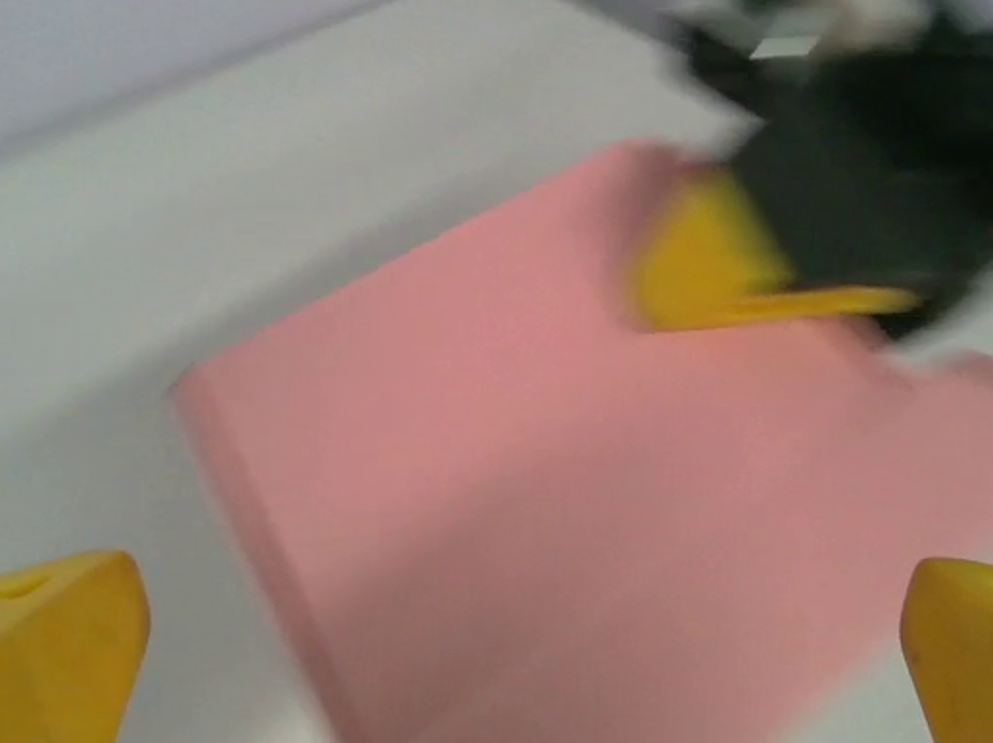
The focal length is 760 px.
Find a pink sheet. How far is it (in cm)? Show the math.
Position in the image: (559, 540)
Opposite edges: (299, 656), (870, 351)
Apparent size = √((870 - 299)² + (656 - 351)²) = 647 px
Real size ≈ 16.0 cm
Depth = focal length × real size / apparent size = 760 × 16.0 / 647 = 18.8 cm
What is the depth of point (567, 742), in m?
0.15
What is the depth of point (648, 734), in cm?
15.1
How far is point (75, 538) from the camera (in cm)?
30.7
